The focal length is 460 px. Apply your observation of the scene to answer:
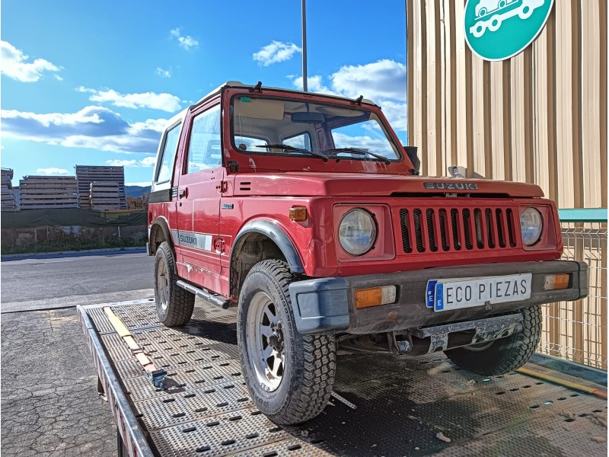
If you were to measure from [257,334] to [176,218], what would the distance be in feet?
6.50

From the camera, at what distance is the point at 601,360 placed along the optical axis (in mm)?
3846

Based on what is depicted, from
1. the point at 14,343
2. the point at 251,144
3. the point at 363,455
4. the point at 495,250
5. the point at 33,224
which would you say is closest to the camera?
the point at 363,455

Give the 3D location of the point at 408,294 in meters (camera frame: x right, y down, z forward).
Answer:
(0.49, 0.31, 2.17)

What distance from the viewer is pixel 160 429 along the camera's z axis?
2.23m

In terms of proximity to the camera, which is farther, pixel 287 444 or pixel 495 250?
pixel 495 250

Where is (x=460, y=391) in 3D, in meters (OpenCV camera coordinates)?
(0.92, 0.96, 2.72)

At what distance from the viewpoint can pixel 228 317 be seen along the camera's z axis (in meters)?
4.59

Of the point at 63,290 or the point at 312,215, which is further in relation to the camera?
the point at 63,290

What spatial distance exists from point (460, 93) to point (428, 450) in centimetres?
416

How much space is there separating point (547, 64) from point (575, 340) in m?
2.53

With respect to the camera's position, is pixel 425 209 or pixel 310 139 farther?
pixel 310 139

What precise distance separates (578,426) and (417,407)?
772mm

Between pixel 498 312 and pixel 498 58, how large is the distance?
10.5ft

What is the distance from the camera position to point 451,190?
95.3 inches

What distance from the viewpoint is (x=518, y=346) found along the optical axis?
9.33 ft

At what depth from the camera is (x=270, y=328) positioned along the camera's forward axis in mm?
2562

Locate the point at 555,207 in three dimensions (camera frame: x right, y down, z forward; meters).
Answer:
(1.54, -0.13, 2.83)

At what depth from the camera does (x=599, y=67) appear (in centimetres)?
386

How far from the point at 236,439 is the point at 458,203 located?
161 centimetres

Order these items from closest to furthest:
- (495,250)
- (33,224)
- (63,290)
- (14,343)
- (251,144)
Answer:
(495,250), (251,144), (14,343), (63,290), (33,224)

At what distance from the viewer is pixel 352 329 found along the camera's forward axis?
2057 millimetres

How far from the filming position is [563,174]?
13.6 feet
